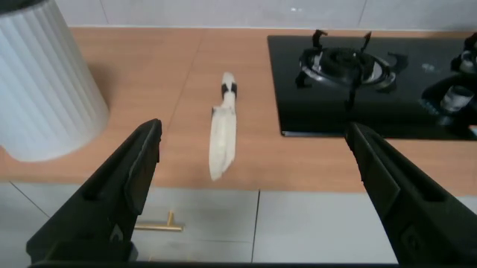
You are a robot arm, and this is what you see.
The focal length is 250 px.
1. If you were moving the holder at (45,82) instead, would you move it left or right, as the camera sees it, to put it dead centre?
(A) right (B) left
(A)
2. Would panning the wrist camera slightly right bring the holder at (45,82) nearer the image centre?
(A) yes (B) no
(B)
